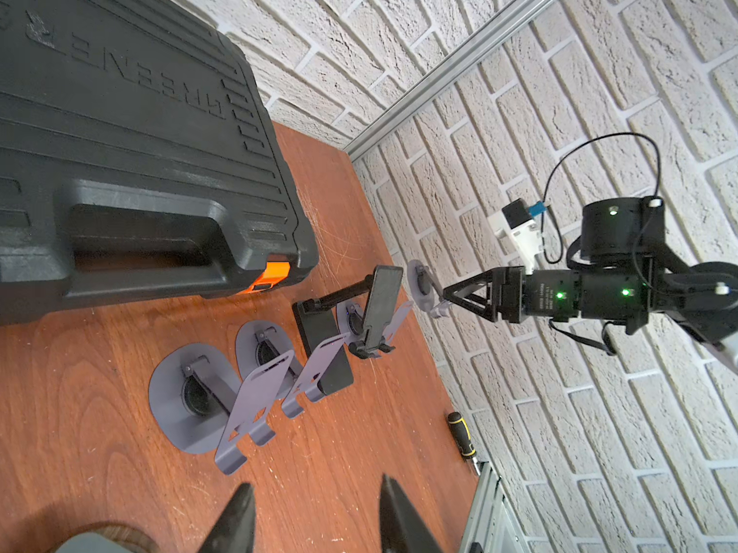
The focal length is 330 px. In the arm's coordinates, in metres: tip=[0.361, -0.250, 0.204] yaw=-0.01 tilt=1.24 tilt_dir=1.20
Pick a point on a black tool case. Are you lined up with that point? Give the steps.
Black tool case: pixel (71, 162)
Spot straight below the gripper: (101, 525)
Offset right in the picture ≈ -0.099 m
Offset up in the picture ≈ 0.164 m
Picture right, in the arm's axes = (cos(yaw), sin(yaw)) = (cos(-0.01), sin(-0.01)) = (1.000, -0.010)
Picture up, in the arm's axes = (-sin(yaw), cos(yaw)) = (0.010, 1.000)
Move = offset right * picture right + offset up * picture up = -0.099 * (1.000, -0.010) + 0.164 * (0.010, 1.000) = (-0.097, 0.165) m
New position = tip + move = (0.361, -0.250) + (-0.097, 0.165) = (0.264, -0.085) m
Distance to move = sqrt((-0.097)^2 + 0.165^2) = 0.191 m
Lined up (within 0.02 m)? 0.191 >= 0.02, so no
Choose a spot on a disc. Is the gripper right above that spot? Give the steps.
Disc: pixel (192, 429)
Spot straight below the gripper: (101, 525)
Offset right in the picture ≈ 0.046 m
Offset up in the picture ≈ 0.064 m
Picture right, in the arm's axes = (cos(yaw), sin(yaw)) = (cos(-0.01), sin(-0.01)) = (1.000, -0.010)
Picture up, in the arm's axes = (-sin(yaw), cos(yaw)) = (0.010, 1.000)
Move = offset right * picture right + offset up * picture up = 0.046 * (1.000, -0.010) + 0.064 * (0.010, 1.000) = (0.047, 0.064) m
New position = tip + move = (0.361, -0.250) + (0.047, 0.064) = (0.408, -0.186) m
Distance to move = sqrt(0.047^2 + 0.064^2) = 0.079 m
Lined up (within 0.02 m)? 0.079 >= 0.02, so no
